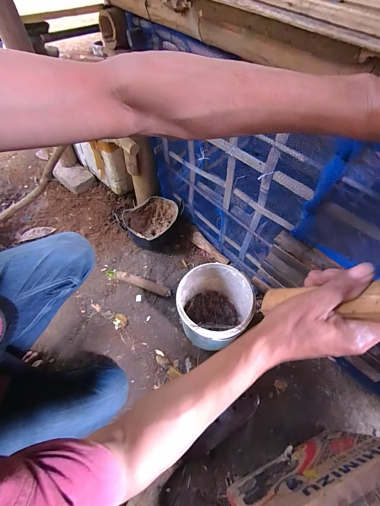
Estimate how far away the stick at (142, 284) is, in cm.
73.6
